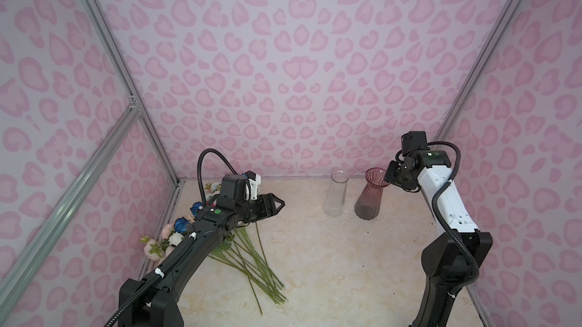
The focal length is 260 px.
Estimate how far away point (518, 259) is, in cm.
77.0
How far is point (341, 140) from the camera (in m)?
1.115
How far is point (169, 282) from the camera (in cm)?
44.8
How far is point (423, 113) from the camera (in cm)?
102.2
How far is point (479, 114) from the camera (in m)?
0.905
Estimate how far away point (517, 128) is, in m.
0.763
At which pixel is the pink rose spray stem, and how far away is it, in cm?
(238, 251), 96.7 cm
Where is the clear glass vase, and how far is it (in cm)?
(333, 204), 109.1 cm
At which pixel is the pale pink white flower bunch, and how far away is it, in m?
(166, 247), 0.953 m
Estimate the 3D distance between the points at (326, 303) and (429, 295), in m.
0.347
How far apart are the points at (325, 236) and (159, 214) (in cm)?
73.9
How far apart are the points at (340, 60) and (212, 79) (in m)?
0.454
